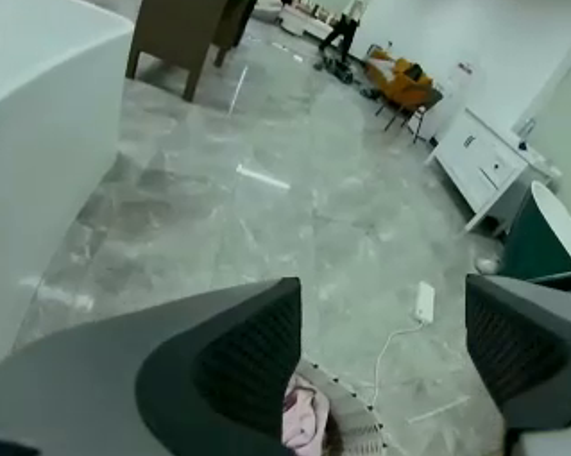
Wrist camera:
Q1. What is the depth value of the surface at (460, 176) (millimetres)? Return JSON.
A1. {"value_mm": 2031}

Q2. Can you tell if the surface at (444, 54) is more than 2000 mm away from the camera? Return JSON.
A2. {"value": true}

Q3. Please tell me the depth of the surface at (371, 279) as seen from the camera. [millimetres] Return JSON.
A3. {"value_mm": 1267}

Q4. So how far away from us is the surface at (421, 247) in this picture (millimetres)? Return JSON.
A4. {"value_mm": 1558}

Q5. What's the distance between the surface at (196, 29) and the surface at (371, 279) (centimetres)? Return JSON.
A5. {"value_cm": 160.9}

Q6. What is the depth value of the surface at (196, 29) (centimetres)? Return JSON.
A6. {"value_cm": 129.9}

